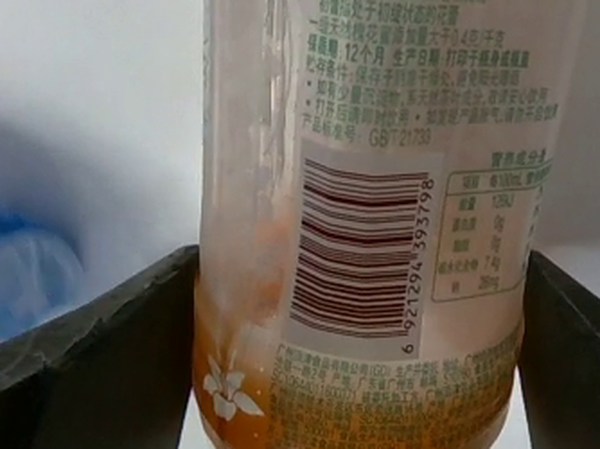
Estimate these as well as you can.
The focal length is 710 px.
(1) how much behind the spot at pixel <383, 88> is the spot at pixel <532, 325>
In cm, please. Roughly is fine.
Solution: 3 cm
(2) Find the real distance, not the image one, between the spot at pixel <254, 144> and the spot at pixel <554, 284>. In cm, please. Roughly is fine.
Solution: 6 cm
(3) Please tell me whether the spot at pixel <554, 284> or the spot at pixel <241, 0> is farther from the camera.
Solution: the spot at pixel <554, 284>
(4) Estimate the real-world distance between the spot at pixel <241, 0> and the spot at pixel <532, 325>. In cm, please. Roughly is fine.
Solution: 7 cm
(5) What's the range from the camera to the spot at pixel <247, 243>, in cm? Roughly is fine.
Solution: 11 cm
